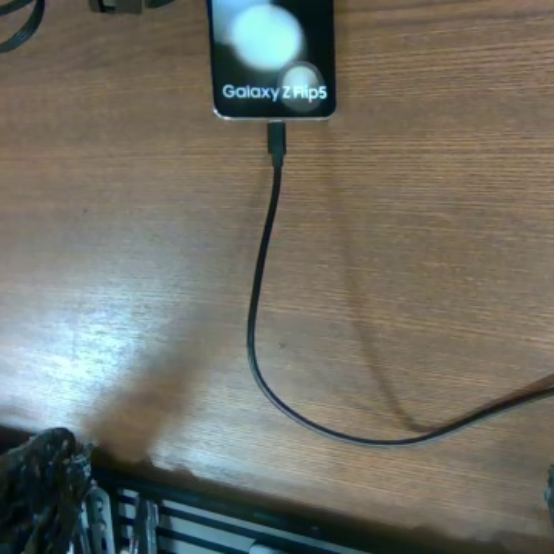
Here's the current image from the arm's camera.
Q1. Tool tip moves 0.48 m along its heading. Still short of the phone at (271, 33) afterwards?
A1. no

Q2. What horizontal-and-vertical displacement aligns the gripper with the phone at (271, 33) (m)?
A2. 0.032 m to the left; 0.080 m up

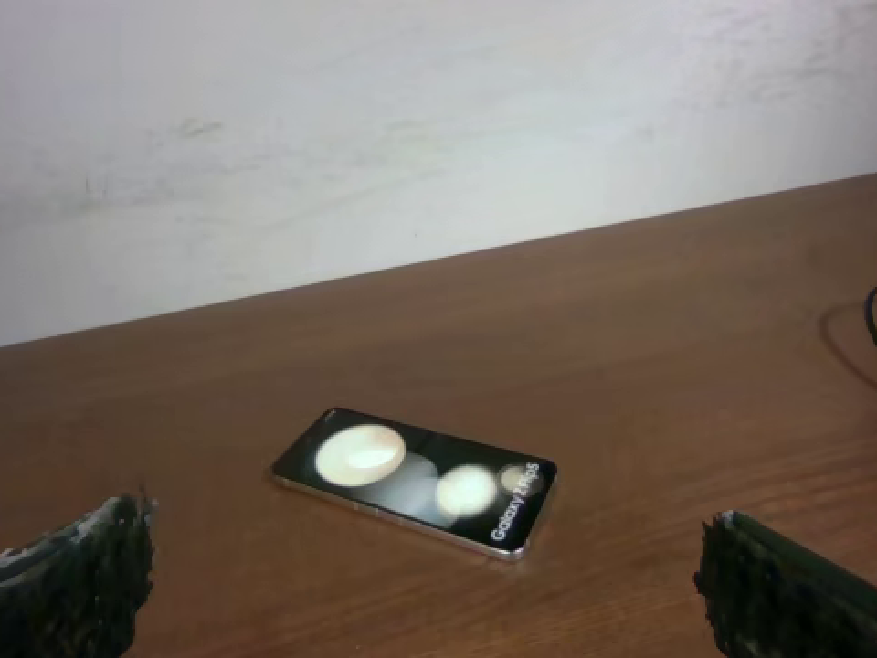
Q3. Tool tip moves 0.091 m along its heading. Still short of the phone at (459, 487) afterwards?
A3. yes

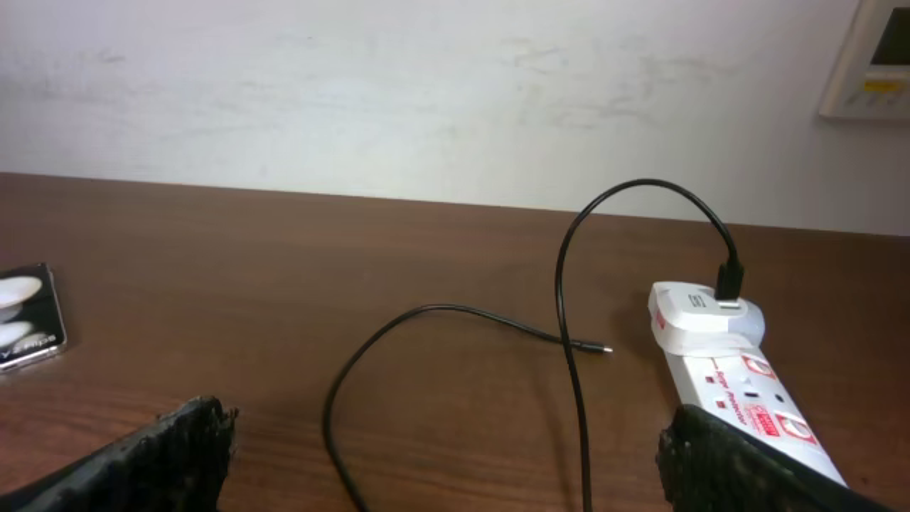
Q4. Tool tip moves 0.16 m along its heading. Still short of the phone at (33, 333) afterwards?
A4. yes

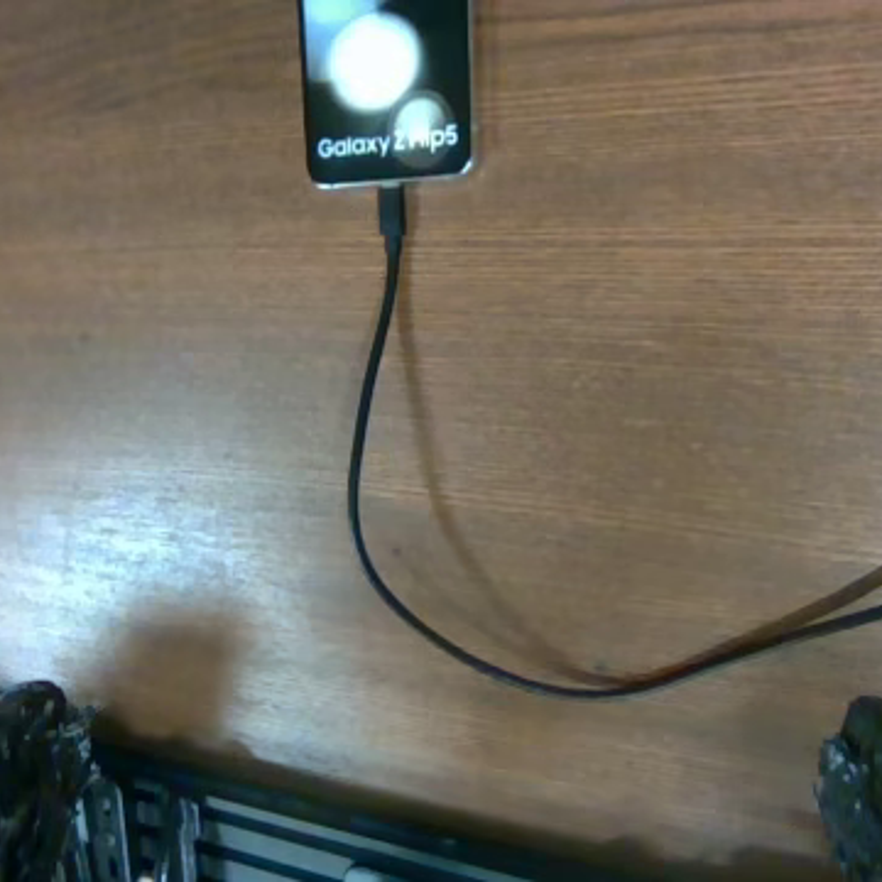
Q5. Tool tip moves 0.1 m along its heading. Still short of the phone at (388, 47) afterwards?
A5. yes

